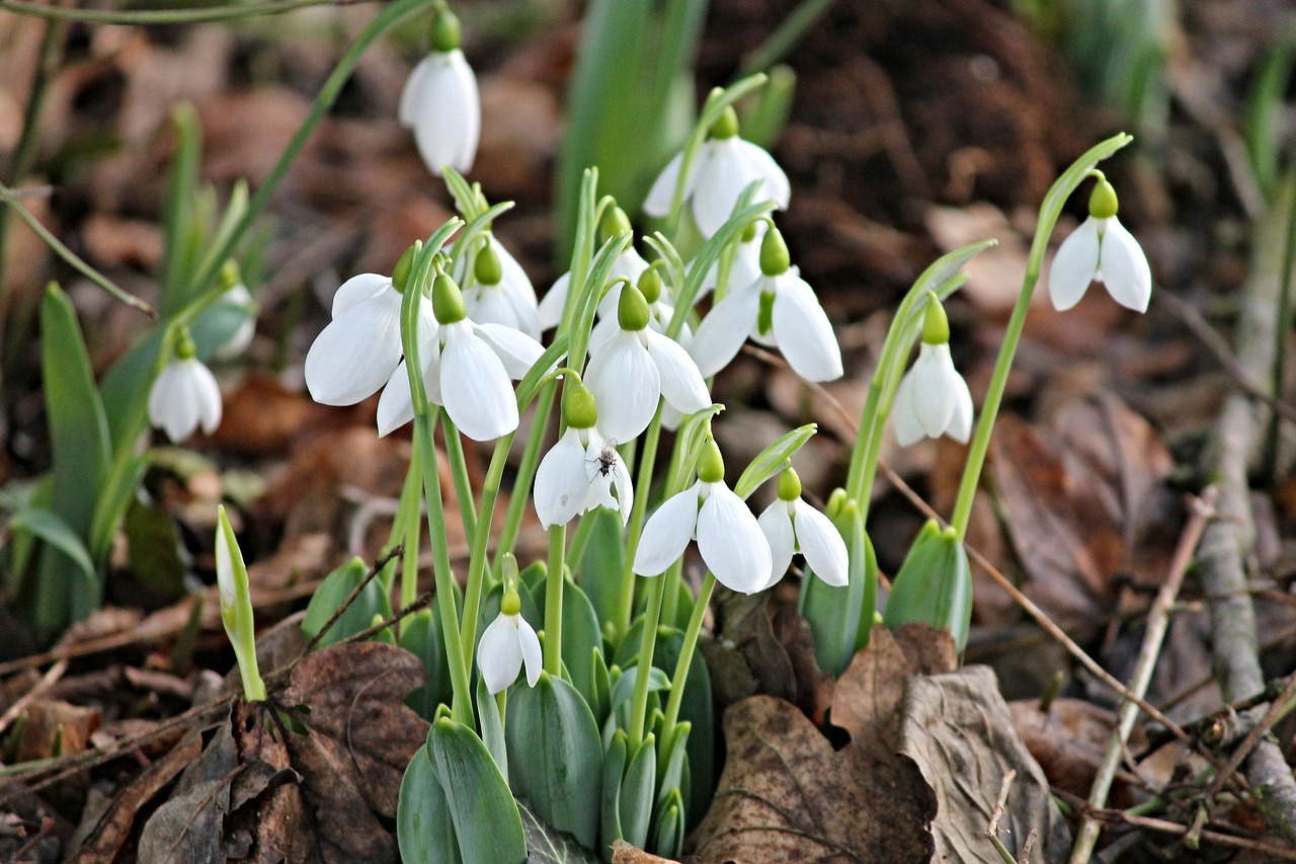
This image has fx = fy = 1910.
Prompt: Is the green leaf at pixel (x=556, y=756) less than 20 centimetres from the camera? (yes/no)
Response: No.

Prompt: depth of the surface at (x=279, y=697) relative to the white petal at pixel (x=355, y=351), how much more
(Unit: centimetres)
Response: 6.0 centimetres.

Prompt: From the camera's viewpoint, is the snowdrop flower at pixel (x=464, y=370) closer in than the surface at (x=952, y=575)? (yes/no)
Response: Yes.

